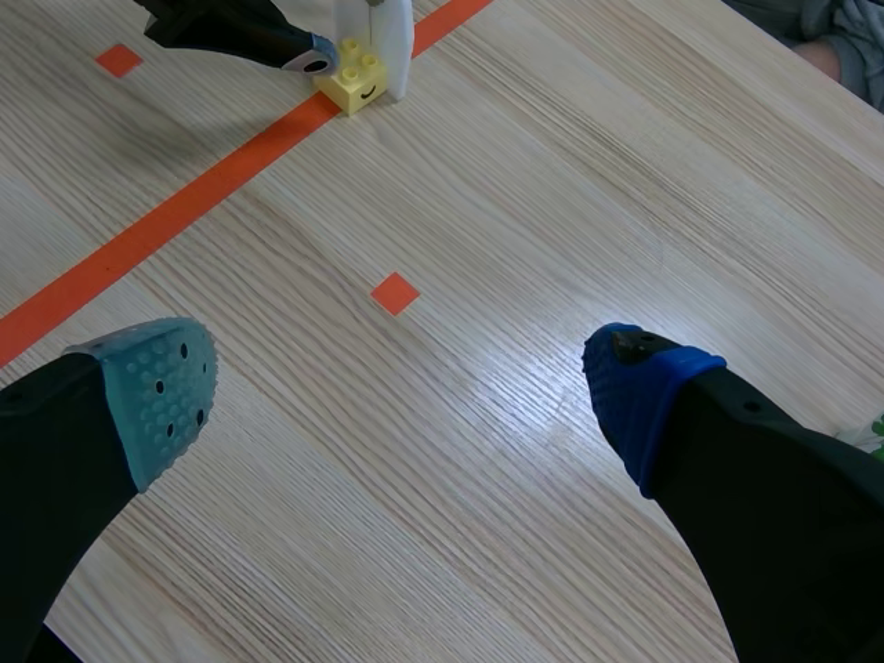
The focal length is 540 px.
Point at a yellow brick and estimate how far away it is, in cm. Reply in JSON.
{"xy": [357, 83], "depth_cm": 32.1}
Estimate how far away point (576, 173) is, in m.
0.353
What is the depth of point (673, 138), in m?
0.381
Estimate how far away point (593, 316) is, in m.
0.317
